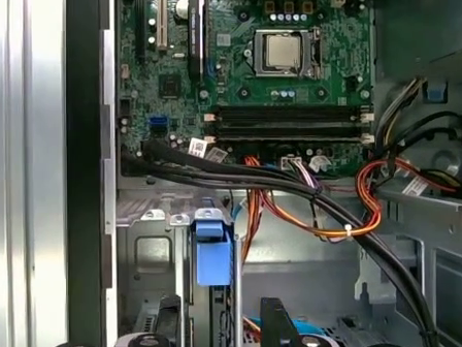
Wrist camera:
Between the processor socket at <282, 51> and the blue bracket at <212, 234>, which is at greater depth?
The processor socket
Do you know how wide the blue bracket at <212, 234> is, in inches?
Approx. 0.9 inches
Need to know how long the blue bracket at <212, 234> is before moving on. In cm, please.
Approx. 4.0 centimeters
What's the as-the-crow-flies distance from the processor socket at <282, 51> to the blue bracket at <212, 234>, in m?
Approx. 0.213 meters
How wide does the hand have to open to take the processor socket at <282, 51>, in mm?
Approx. 54 millimeters
